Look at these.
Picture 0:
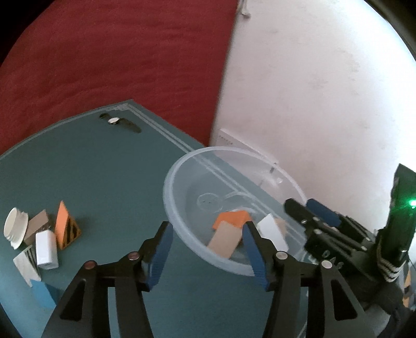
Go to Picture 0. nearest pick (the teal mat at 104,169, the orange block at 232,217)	orange block
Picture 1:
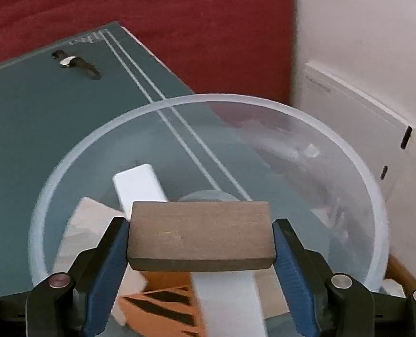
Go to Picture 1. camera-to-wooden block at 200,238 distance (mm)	115
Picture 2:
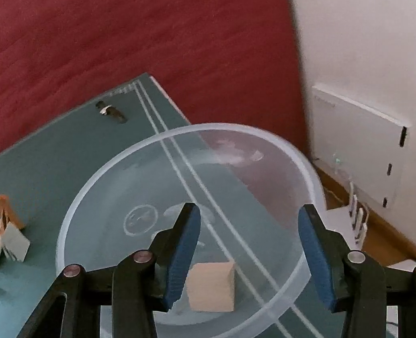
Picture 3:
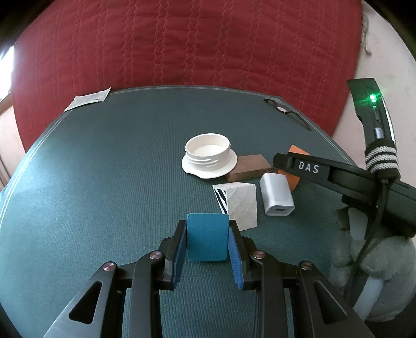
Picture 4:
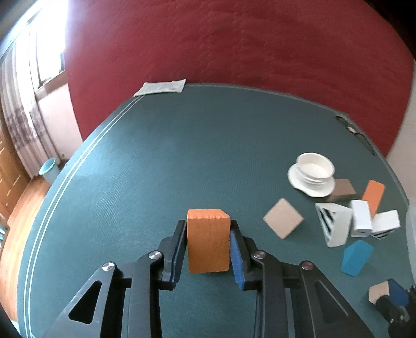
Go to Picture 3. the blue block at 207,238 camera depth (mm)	110
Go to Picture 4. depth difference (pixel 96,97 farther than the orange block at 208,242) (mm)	361
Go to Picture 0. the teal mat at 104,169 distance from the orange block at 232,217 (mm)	225
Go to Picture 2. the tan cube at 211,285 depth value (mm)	151
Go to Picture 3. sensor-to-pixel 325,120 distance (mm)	655
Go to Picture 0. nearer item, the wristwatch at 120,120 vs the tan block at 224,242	tan block
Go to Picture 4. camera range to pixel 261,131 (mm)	255
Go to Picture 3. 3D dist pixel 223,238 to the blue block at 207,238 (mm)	12
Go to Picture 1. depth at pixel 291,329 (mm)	141
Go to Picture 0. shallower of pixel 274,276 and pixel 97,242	pixel 274,276
